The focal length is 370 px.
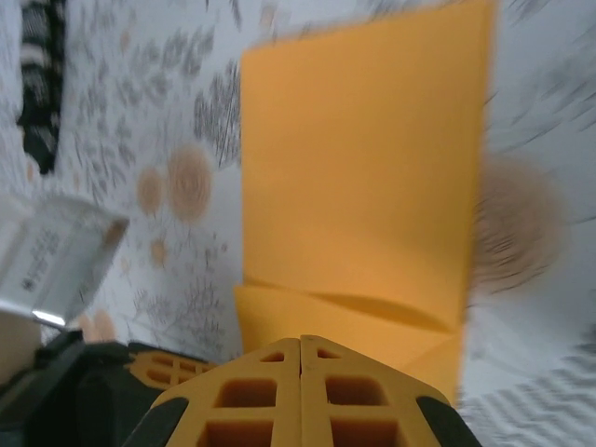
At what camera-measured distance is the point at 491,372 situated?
4.20 inches

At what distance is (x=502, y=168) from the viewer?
0.101m

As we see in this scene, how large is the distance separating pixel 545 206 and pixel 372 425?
0.074m

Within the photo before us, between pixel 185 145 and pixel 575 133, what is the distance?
0.554 feet

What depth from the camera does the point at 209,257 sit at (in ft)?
0.628

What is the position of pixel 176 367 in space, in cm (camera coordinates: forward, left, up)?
(16.2, 5.4, -6.4)

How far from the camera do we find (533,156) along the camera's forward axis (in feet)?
0.314

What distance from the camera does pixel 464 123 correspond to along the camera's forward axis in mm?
106

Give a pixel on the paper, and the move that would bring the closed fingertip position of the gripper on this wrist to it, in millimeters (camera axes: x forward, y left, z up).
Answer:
(363, 168), offset (35, -22, 53)

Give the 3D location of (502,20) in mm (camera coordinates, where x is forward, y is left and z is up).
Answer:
(98, -55, 55)

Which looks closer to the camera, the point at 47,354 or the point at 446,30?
the point at 446,30

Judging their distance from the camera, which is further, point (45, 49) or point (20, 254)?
point (45, 49)

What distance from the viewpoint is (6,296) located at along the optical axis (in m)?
0.122

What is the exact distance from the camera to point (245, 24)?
0.525ft

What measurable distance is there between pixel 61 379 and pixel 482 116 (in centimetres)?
16.1

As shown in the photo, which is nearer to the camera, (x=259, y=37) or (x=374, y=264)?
(x=374, y=264)

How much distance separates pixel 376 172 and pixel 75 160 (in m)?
0.274

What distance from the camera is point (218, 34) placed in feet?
0.566
